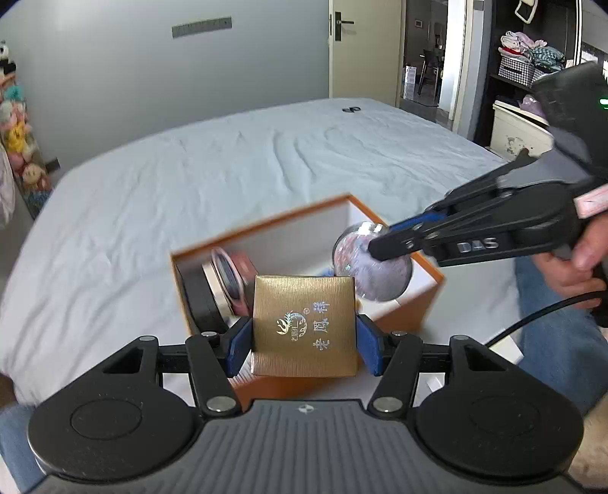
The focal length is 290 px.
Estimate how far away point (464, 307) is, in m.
0.421
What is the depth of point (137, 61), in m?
1.275
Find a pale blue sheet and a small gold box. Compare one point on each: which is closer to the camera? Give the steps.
Pale blue sheet: pixel (228, 171), depth ~ 75.0 cm
Small gold box: pixel (304, 323), depth ~ 14.3 cm
Comparison: 14.3 < 75.0
Answer: small gold box
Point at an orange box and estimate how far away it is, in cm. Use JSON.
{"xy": [426, 300], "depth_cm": 31.5}
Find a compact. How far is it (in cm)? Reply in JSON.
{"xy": [380, 277], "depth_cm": 19.1}
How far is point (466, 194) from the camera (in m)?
0.167
